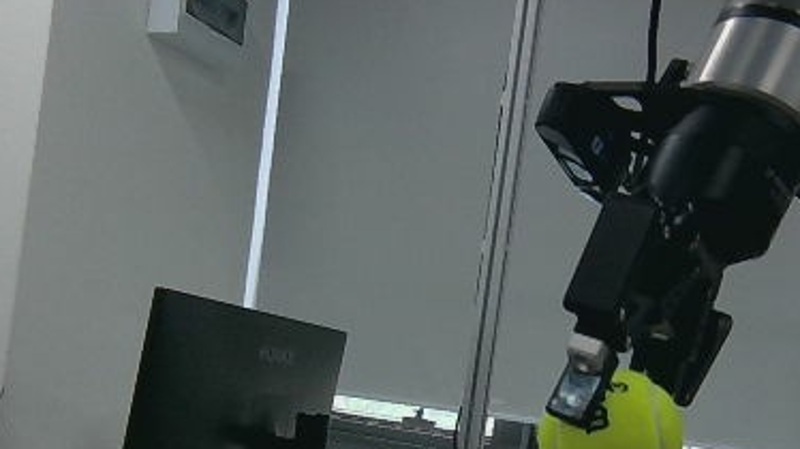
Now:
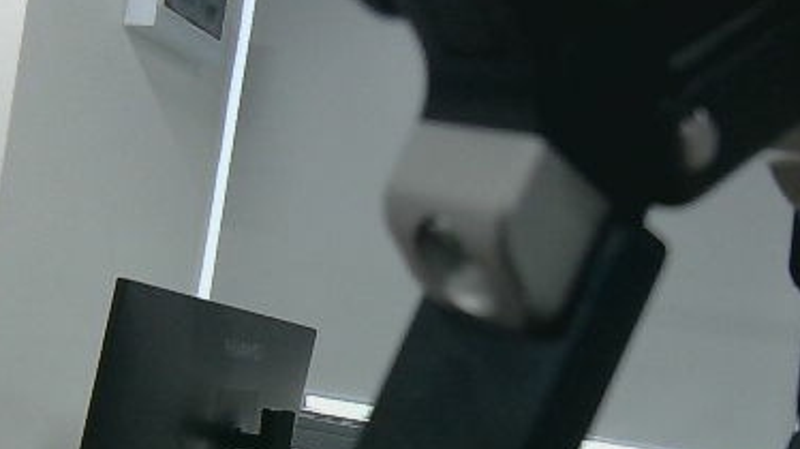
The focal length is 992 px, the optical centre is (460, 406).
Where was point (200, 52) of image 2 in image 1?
[222, 58]
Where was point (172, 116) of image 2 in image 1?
[195, 122]
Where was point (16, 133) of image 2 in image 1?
[43, 143]
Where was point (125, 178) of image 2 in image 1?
[150, 185]
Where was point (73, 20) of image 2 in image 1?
[97, 29]
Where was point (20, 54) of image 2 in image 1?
[46, 65]
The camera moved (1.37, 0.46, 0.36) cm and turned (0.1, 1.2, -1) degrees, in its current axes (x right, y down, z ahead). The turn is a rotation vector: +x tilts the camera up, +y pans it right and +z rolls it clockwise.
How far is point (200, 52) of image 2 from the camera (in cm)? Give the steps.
Same point in image 1: (222, 58)
Lens distortion: small
With the camera's turn undone = (222, 58) rotated by (-0.1, -1.2, 1) degrees = (206, 54)
Disparity in x = 206 - 200 = 6 px, too small to triangulate
Depth by eye ≈ 260.1 cm
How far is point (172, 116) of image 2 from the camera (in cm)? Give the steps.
Same point in image 1: (195, 122)
Lens distortion: small
With the camera's turn undone = (195, 122) rotated by (-0.1, -1.2, 1) degrees = (178, 117)
Disparity in x = 178 - 172 = 6 px, too small to triangulate
Depth by eye ≈ 255.4 cm
